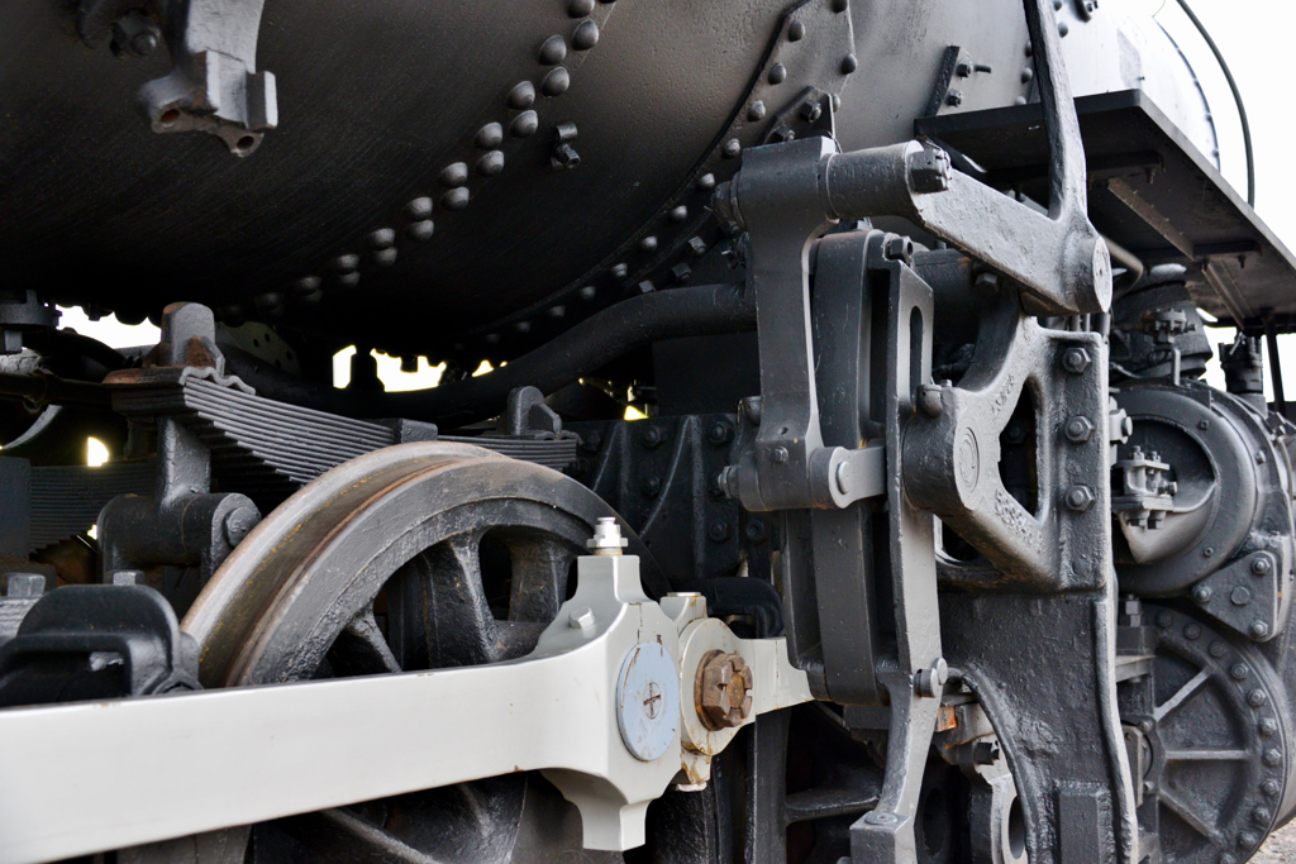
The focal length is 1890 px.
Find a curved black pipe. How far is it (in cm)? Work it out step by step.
Location: (528, 367)
Opposite edges: (263, 394), (753, 313)
Apparent size = √((753 - 263)² + (394 - 313)²) = 497 px
Real size ≈ 107.7 cm
Distance = focal length · real size / apparent size = 1890 · 107.7 / 497 = 409.6 cm
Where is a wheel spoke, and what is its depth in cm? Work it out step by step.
Location: (456, 605)
Opposite edges: (447, 539), (466, 664)
Apparent size = √((466 - 447)² + (664 - 539)²) = 126 px
Real size ≈ 22.5 cm
Distance = focal length · real size / apparent size = 1890 · 22.5 / 126 = 337.5 cm
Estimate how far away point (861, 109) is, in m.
4.22
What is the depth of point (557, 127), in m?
3.59
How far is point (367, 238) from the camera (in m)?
3.61
